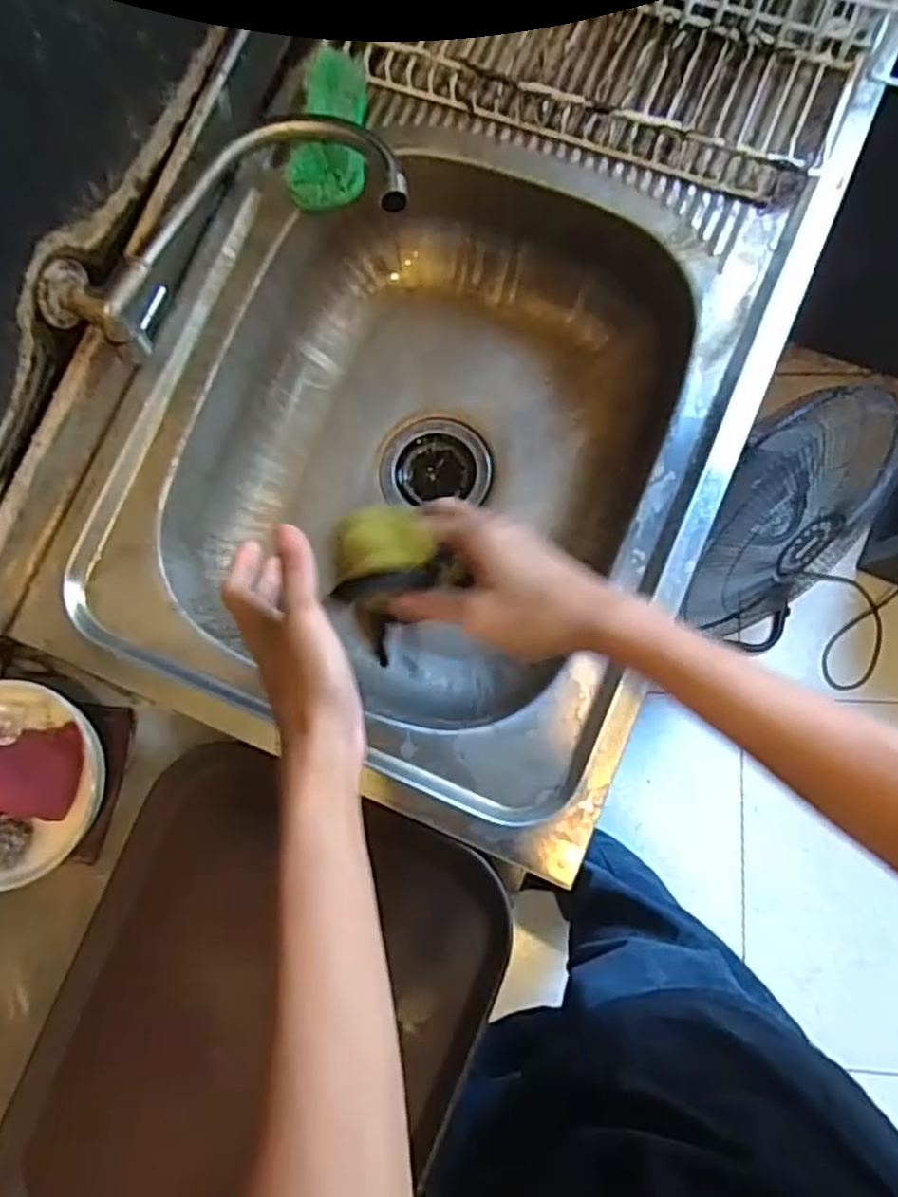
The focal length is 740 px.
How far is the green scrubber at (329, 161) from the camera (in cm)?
61.9
